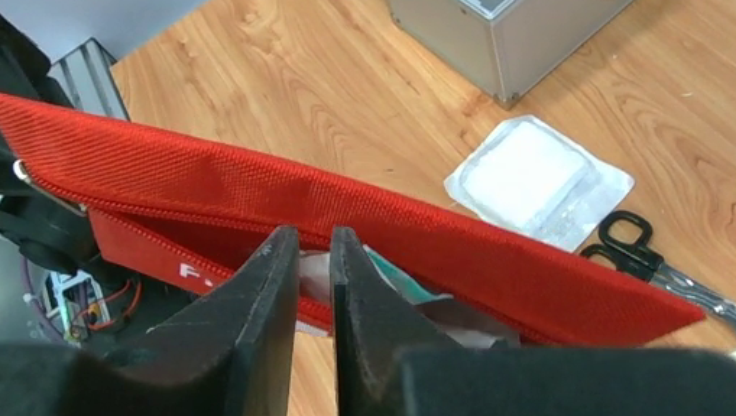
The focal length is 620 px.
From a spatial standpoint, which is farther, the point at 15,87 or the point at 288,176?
the point at 15,87

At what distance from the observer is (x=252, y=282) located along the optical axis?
0.10 metres

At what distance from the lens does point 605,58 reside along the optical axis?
516 mm

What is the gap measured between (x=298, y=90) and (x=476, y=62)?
184 millimetres

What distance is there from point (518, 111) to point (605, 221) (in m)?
0.12

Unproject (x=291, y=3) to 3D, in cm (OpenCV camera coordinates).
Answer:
(-8.3, -22.1, 65.2)

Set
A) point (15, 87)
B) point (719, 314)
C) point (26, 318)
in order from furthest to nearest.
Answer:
point (26, 318) > point (719, 314) > point (15, 87)

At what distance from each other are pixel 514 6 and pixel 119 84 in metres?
0.46

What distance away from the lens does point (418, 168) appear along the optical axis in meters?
0.53

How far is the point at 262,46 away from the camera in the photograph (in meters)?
0.64

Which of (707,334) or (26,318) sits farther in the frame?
(26,318)

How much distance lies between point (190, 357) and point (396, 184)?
454 millimetres

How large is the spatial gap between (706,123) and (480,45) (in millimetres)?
178

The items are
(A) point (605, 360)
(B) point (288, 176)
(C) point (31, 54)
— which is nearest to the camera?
(A) point (605, 360)

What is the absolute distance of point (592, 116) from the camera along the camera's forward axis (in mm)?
499

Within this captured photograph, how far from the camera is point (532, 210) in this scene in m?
0.47

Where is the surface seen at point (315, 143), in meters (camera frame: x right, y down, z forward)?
(-0.048, -0.059, 0.565)

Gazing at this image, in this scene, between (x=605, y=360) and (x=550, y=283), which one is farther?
(x=550, y=283)

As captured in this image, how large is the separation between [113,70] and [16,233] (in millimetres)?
321

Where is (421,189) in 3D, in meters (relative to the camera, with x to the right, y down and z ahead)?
(0.043, -0.016, 0.515)

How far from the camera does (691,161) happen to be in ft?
1.52

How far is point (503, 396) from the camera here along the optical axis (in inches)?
1.31

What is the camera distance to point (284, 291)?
115 mm
